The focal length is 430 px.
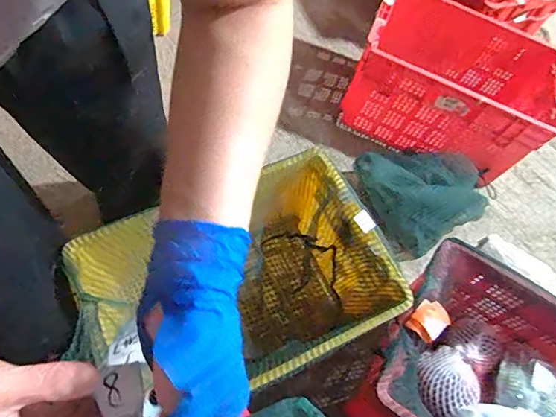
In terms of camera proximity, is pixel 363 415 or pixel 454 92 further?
pixel 454 92

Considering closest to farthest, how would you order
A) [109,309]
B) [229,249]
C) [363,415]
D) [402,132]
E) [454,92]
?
1. [229,249]
2. [109,309]
3. [363,415]
4. [454,92]
5. [402,132]

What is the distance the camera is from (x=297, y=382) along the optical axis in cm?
113.7

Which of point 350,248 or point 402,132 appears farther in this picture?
point 402,132

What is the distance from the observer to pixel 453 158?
1364 mm

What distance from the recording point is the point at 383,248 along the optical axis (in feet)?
2.990

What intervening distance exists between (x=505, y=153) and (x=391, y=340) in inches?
30.55

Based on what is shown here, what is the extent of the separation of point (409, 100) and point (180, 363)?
123.8 centimetres

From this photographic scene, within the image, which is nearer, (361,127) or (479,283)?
(479,283)

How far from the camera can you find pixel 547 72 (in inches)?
55.76

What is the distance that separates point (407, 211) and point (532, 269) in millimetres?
492

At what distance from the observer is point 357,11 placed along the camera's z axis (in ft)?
6.211

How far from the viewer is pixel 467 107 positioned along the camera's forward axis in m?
1.270

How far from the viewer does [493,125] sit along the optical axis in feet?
4.148

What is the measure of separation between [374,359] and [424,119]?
73.0 cm

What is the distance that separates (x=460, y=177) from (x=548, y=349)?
51.0 cm

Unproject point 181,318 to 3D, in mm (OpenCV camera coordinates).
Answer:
(-58, 66, 259)

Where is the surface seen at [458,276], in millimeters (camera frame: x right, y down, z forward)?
(423, 160, 1042)

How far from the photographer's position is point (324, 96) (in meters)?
1.625

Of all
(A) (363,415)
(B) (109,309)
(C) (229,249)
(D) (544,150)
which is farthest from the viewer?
(D) (544,150)

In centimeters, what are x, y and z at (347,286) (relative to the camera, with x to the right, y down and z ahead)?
(16.1, 18.3, 102.8)

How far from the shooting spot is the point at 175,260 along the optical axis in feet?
0.896

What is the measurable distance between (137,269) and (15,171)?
28.5 centimetres
